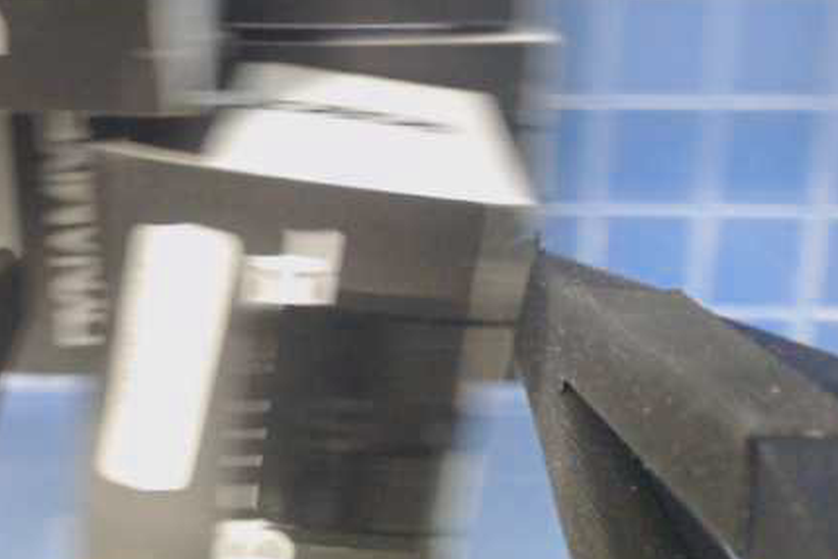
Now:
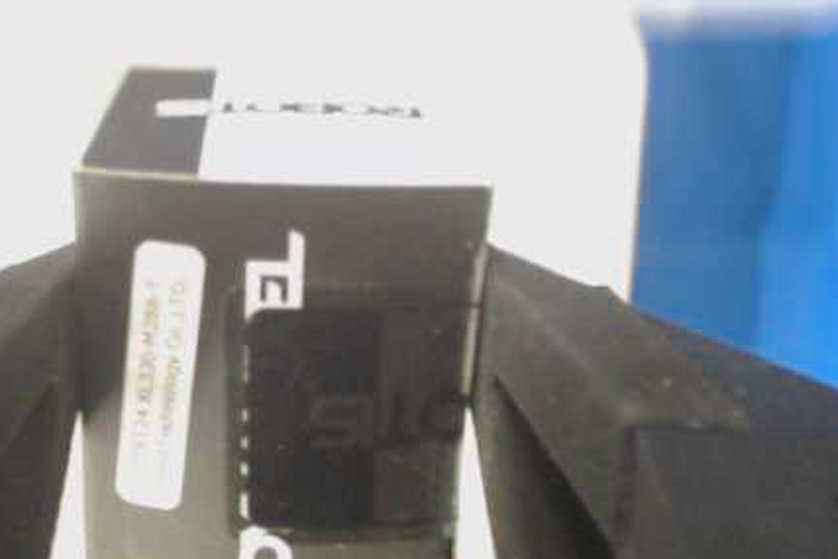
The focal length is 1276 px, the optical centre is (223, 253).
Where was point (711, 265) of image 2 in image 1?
out of view
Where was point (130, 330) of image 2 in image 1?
moved
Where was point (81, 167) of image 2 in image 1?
moved
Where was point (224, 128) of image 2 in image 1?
moved
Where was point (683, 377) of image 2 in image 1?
on the gripper
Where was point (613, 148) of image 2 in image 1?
out of view
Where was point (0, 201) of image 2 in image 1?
out of view
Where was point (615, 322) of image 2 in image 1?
on the gripper
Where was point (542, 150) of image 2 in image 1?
out of view
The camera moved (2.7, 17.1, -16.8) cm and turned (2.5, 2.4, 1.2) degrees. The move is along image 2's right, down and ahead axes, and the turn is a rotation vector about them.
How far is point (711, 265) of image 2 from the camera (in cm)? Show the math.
In image 1: out of view, so can't triangulate
Depth ≈ 45.3 cm
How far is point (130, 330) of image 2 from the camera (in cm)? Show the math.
In image 1: it moved, so can't triangulate
Depth ≈ 14.2 cm
